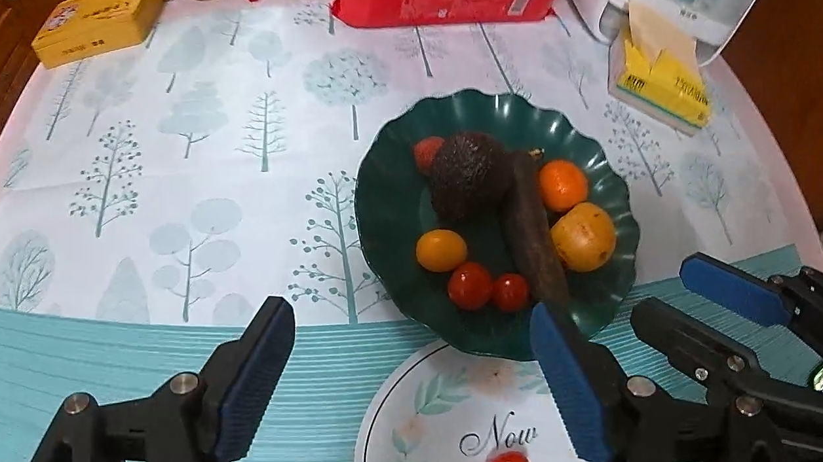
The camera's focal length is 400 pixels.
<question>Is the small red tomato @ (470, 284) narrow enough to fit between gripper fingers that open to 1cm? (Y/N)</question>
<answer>N</answer>
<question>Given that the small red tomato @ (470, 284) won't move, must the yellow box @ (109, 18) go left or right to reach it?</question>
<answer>right</answer>
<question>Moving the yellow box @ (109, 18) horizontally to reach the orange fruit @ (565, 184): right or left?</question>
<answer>right</answer>
